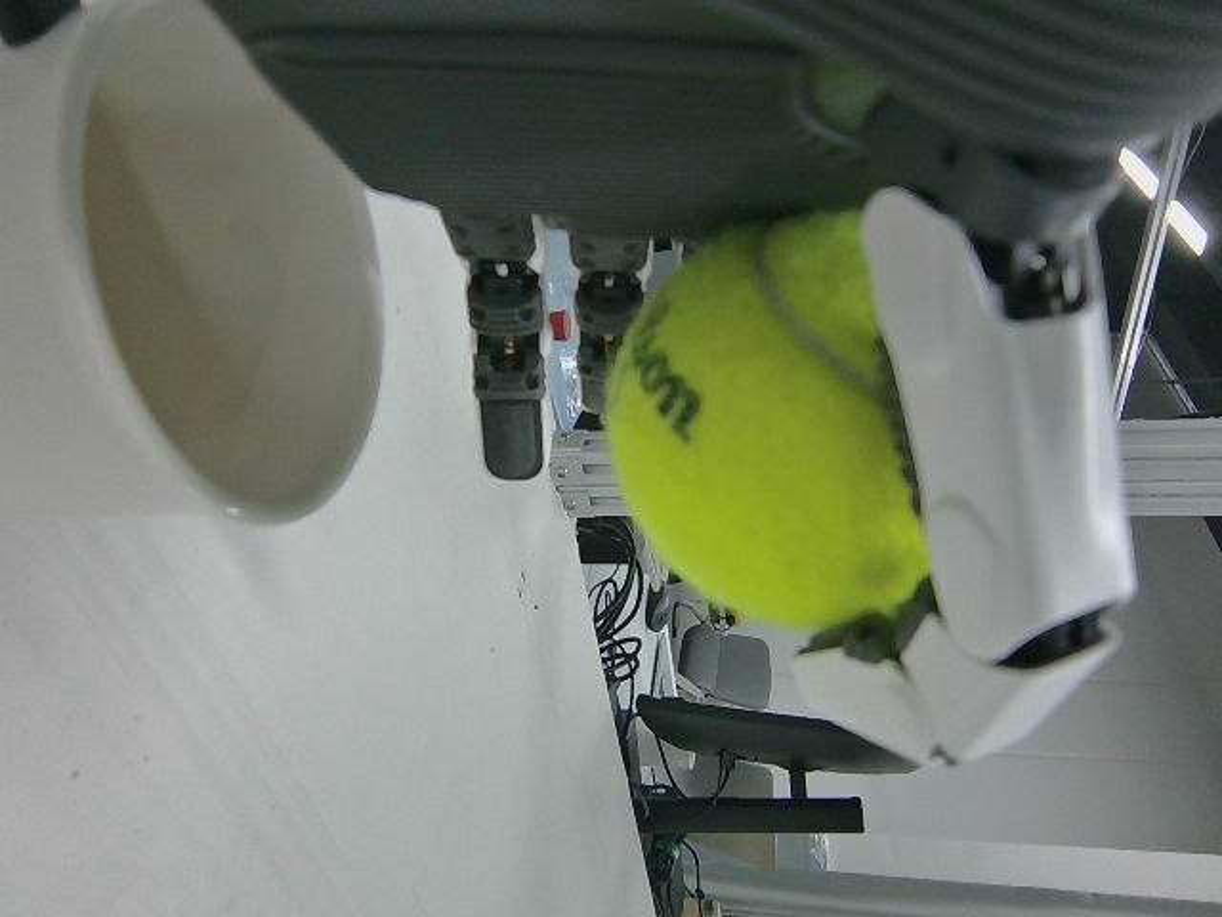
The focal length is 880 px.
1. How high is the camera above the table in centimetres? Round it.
18
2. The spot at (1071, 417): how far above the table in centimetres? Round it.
21
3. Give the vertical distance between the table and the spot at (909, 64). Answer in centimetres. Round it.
19
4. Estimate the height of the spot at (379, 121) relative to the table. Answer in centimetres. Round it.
14
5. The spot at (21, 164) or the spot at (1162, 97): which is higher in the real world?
spot at (1162, 97)
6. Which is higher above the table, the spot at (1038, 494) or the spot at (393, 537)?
spot at (1038, 494)
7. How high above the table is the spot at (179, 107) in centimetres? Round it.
6
